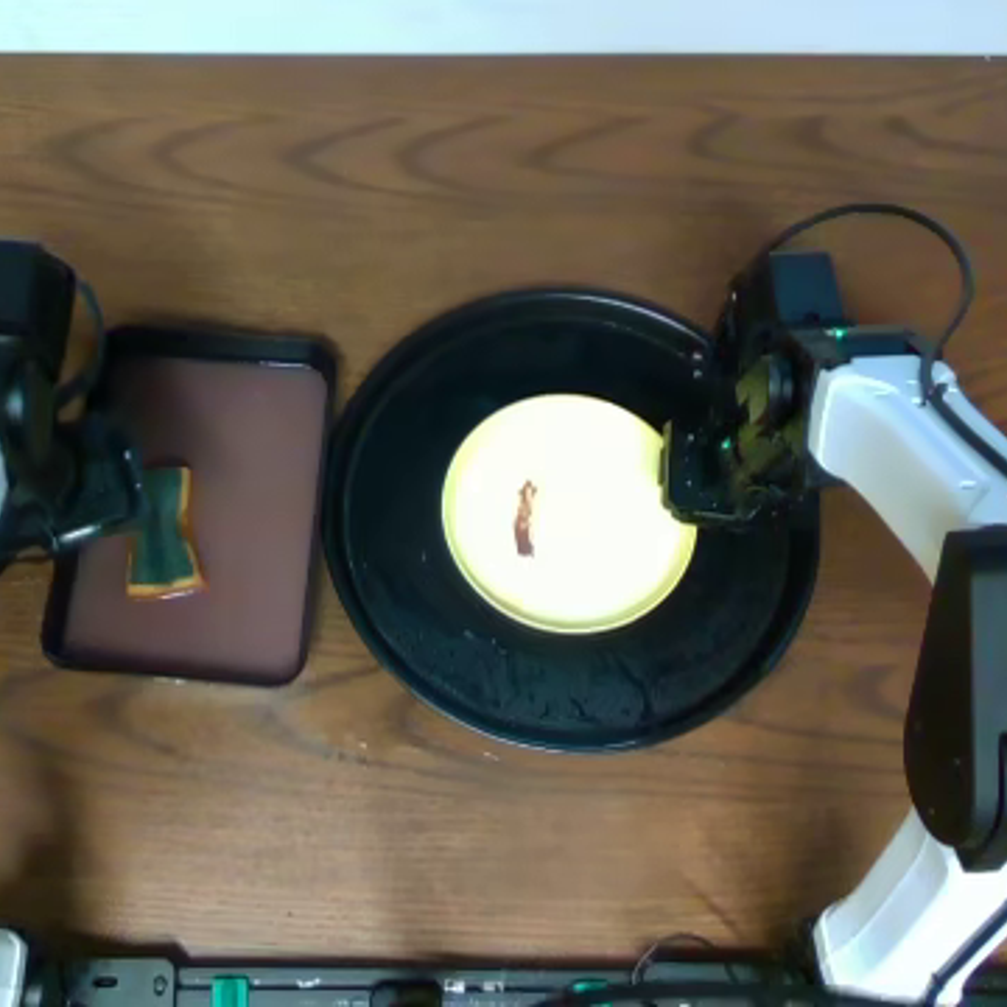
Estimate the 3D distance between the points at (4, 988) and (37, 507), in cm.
25.0
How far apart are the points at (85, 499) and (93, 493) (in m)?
0.006
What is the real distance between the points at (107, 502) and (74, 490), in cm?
2.2
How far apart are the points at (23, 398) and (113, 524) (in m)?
0.17
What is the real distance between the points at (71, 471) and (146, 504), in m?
0.06
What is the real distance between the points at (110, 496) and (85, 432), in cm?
4.2
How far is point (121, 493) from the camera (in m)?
0.73
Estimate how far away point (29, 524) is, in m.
0.70
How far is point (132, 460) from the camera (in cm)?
75.6
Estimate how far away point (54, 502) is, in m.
0.69
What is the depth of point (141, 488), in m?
0.75
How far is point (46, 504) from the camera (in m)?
0.69
